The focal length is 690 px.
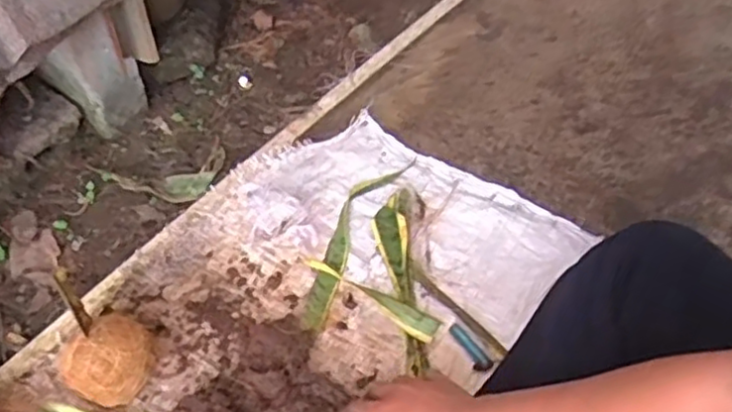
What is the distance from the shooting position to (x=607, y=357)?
670mm

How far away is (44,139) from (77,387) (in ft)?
1.069

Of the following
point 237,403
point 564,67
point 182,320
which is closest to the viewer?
point 237,403

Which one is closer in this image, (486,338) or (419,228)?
(486,338)

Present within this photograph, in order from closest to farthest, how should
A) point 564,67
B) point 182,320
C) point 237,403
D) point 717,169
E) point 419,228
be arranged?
point 237,403
point 182,320
point 419,228
point 717,169
point 564,67

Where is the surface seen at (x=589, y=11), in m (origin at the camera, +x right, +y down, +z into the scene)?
(0.372, -0.324, 1.154)

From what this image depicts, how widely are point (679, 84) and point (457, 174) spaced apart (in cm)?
41.1

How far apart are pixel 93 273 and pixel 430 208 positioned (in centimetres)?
41.5

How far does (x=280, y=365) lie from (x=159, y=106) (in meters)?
0.421

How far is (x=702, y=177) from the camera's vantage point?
3.135ft

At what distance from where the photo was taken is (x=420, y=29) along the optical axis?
42.17 inches

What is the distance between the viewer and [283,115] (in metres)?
0.945

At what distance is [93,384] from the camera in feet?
2.133

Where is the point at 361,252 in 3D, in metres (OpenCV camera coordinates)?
(-0.005, 0.056, 0.843)

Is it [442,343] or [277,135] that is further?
[277,135]

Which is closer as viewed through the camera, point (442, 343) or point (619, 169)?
point (442, 343)

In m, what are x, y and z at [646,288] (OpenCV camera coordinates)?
(0.254, 0.075, 0.630)

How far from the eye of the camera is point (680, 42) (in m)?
1.133

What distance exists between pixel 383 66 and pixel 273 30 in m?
0.173

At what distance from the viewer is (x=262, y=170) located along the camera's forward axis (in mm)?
891

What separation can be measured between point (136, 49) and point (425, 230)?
1.319ft

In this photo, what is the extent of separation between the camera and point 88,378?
647 millimetres

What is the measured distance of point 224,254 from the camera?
835 mm
